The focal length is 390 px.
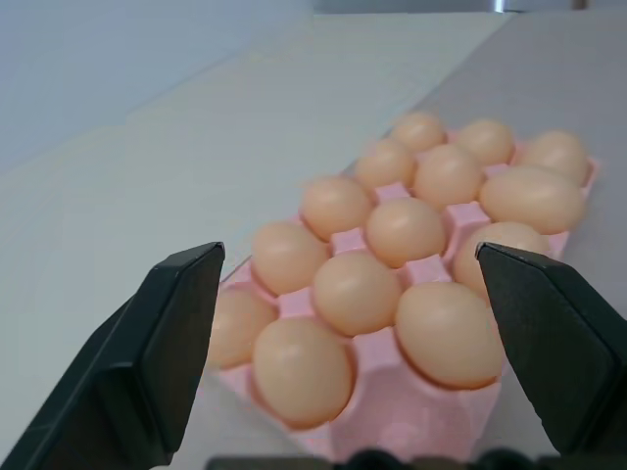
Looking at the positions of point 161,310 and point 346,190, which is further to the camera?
point 346,190

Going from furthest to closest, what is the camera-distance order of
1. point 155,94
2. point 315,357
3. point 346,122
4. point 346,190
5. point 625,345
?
point 155,94, point 346,122, point 346,190, point 315,357, point 625,345

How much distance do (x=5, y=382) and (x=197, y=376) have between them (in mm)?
217

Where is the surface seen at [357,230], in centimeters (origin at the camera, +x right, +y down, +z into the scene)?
(2.3, -0.3, 20.7)

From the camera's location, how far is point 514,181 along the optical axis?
199 mm

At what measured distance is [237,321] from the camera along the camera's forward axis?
0.173 m

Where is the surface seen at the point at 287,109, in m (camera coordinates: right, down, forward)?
(-0.030, -0.151, 0.454)

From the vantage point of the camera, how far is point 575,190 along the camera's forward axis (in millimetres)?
193

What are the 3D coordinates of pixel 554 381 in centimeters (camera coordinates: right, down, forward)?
(4.6, 2.8, 7.3)

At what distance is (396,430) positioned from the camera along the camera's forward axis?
0.154m

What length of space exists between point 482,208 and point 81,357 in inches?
7.76

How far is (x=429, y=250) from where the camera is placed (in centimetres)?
19.0

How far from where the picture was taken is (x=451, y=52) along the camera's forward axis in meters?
0.499

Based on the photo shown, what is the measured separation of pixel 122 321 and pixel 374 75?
48.4cm

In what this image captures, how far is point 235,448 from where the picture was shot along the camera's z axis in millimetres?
169

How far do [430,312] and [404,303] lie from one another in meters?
0.012

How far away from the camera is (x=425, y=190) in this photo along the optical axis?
0.732 feet

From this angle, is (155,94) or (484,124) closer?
(484,124)

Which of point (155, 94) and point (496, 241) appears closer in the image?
point (496, 241)

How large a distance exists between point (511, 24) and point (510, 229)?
505 mm

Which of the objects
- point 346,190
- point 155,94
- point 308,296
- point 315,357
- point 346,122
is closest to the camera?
point 315,357

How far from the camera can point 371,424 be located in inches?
6.03

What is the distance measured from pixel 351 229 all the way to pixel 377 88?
295 millimetres
